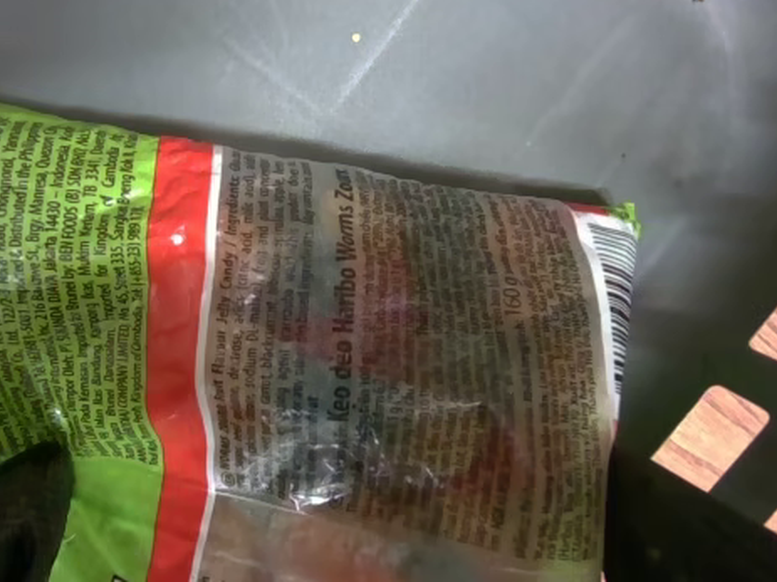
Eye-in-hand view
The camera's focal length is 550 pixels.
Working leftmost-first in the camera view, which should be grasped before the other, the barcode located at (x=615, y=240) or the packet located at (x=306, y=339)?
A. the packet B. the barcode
A
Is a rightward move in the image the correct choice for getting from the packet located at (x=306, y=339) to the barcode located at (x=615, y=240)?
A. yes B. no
A
